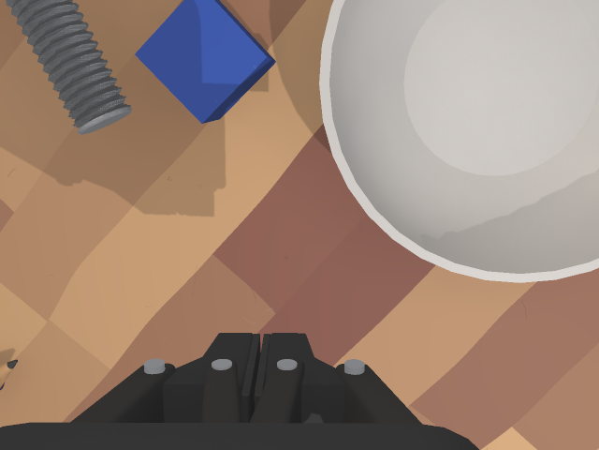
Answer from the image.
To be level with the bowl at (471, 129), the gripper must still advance 0.062 metres.
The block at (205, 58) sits 0.095 metres from the gripper's fingertips.
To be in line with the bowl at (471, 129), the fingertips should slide 0.071 metres right.
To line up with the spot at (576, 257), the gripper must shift right.
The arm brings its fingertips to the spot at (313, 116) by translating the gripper 0.015 metres right, 0.065 metres up and 0.069 metres forward.
